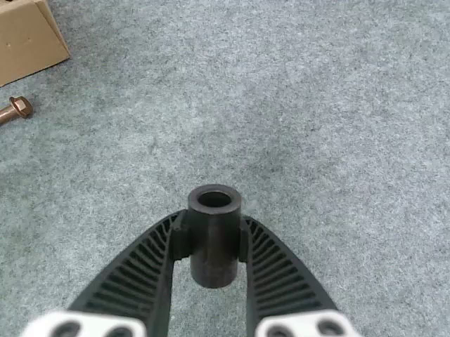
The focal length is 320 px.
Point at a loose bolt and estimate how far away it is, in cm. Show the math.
Pixel: (14, 109)
Opposite edges: (11, 97), (16, 117)
Size in pixels = sqrt((16 - 11)^2 + (117 - 97)^2) = 21 px
Physical size ≈ 1.7 cm
Depth = focal length * physical size / size in pixels = 320 * 1.7 / 21 = 25.9 cm
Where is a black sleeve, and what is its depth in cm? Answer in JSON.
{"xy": [214, 239], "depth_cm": 11.8}
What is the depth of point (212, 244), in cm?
12.0
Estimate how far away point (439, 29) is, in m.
0.340
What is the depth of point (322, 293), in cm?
8.6
